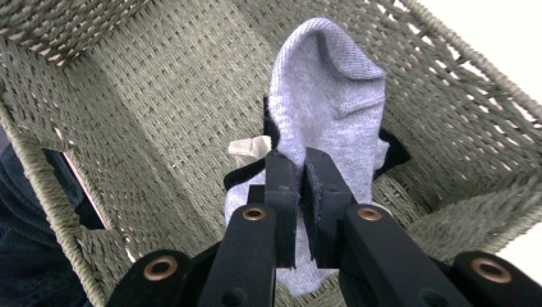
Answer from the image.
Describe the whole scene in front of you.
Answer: My black gripper is reaching down into a woven, greyish-green basket. A light grey piece of knitted fabric is at the fingertips, with some black fabric and a small off-white piece beside it. Dark blue fabric is visible outside the basket on the left.
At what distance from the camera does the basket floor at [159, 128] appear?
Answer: 0.299 meters.
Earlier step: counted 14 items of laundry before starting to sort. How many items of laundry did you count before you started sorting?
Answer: 14 items
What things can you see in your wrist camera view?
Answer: Woven basket, grey and black fabric, small white piece, gripper fingers
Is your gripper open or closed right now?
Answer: The gripper is nearly closed, with its fingertips close together on the grey fabric.
